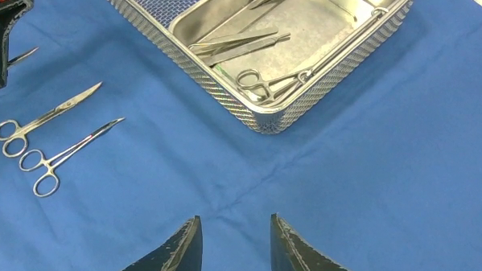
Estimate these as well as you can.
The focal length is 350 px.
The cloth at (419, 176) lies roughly 27.9cm from the fingertips.
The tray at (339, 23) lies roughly 37.6cm from the fingertips.
